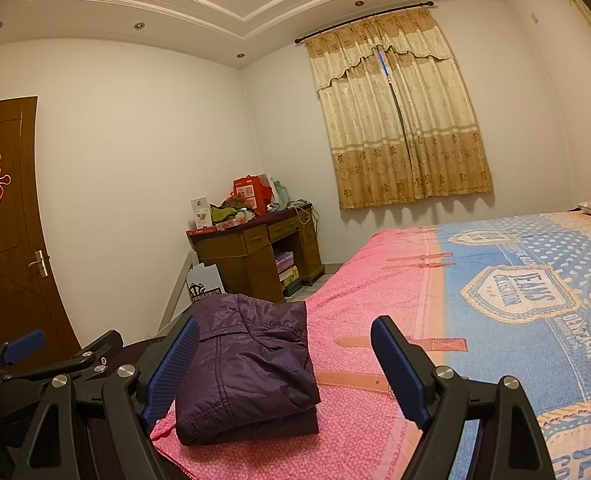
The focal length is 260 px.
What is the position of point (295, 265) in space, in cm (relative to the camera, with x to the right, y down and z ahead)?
(0.1, 24.1, 249.3)

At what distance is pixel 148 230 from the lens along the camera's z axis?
1693 millimetres

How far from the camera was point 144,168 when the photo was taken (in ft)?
5.519

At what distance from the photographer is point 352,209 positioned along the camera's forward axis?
2.503 meters

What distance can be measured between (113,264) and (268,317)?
1533mm

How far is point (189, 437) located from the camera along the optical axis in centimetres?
25.0

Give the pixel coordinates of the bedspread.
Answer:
(534,337)

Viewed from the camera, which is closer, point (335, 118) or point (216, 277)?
point (216, 277)

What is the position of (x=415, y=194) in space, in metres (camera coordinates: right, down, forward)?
(1.058, -0.405, 2.078)

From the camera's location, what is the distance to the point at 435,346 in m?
0.420

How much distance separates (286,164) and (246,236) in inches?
48.93

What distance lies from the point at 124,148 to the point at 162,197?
0.507 m

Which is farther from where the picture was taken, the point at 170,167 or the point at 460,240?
the point at 170,167

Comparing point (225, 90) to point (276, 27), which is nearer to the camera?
point (276, 27)

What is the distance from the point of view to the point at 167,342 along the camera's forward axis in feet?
0.320

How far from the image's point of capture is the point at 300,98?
8.060 feet

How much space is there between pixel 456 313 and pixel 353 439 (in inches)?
15.53

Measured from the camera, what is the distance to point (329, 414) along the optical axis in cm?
31.5
